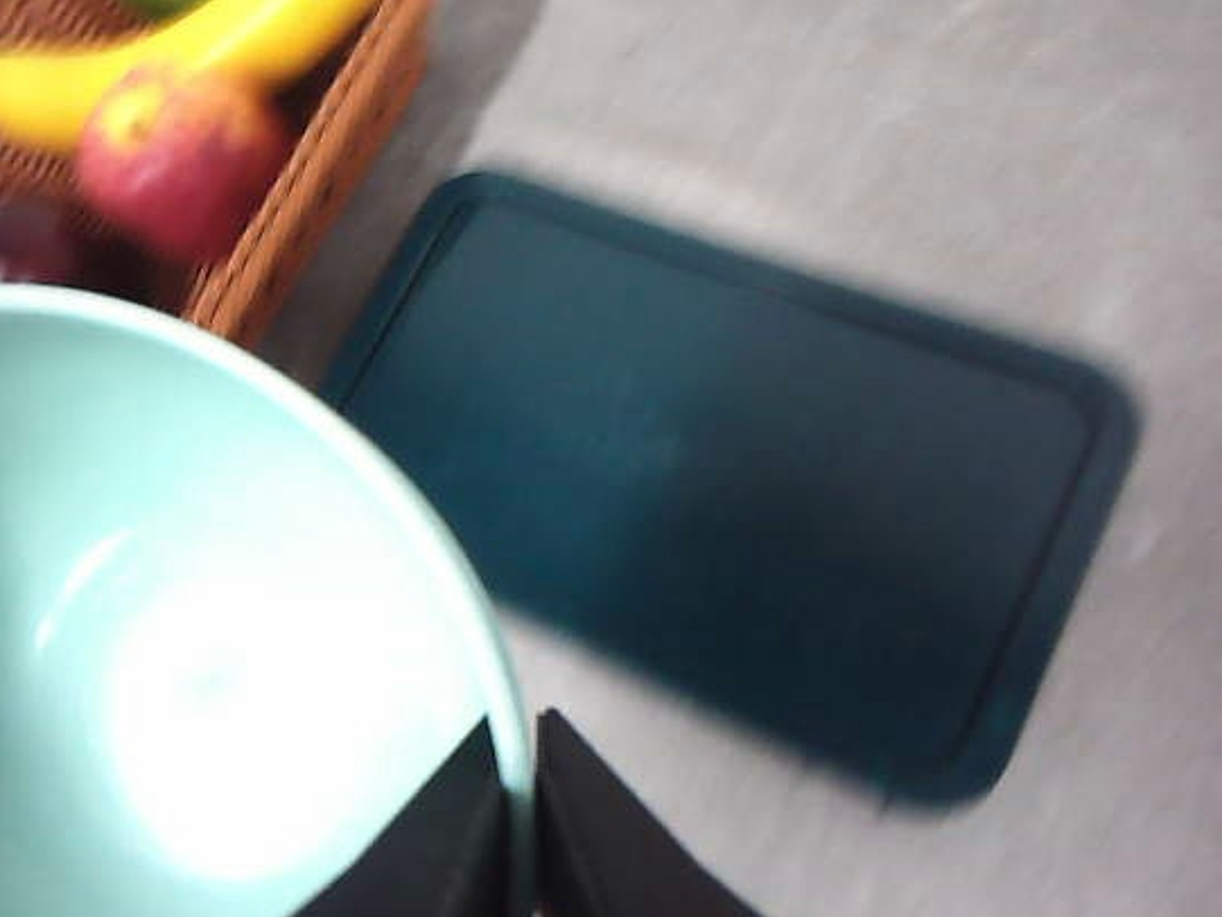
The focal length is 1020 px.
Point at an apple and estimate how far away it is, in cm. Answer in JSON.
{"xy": [179, 150], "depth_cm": 35.6}
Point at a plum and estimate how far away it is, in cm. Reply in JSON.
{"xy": [12, 240], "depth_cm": 36.5}
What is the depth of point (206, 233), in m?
0.371
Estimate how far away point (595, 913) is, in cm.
7.9
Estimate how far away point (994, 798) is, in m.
0.307
